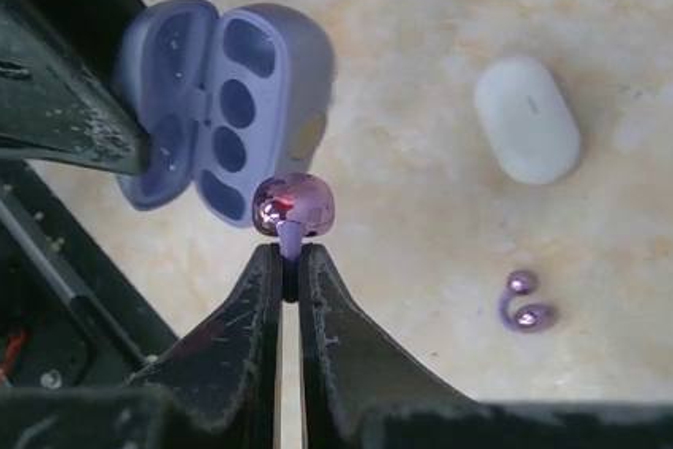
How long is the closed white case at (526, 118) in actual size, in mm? I'd guess 66 millimeters.
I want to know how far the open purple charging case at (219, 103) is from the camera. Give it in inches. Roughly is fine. Its depth is about 7 inches.
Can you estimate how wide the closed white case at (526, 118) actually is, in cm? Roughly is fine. Somewhere near 4 centimeters.
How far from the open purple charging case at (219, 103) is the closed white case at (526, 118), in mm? roughly 193 millimeters
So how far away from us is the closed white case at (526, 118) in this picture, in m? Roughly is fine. Roughly 0.33 meters.
